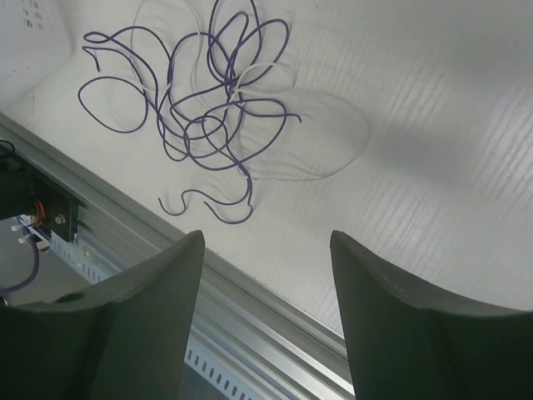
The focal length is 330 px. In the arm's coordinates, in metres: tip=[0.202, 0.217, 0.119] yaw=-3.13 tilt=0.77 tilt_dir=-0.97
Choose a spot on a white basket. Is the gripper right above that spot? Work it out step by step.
White basket: at (34, 37)
Where the gripper would land: (337, 193)
Offset right in the picture ≈ -0.273 m
Offset up in the picture ≈ 0.126 m
Picture right, in the arm's axes = (cos(yaw), sin(yaw)) = (cos(-3.13), sin(-3.13)) = (-1.000, -0.012)
Picture up, in the arm's axes = (-sin(yaw), cos(yaw)) = (0.012, -1.000)
Move = offset right · picture right + offset up · picture up = -0.273 · (-1.000, -0.012) + 0.126 · (0.012, -1.000) = (0.275, -0.123) m
New position = tip + move = (0.202, 0.217) + (0.275, -0.123) = (0.477, 0.094) m
Distance to move = √(0.275² + (-0.123)²) = 0.301 m
Lined up (within 0.02 m)? 0.301 ≥ 0.02, so no
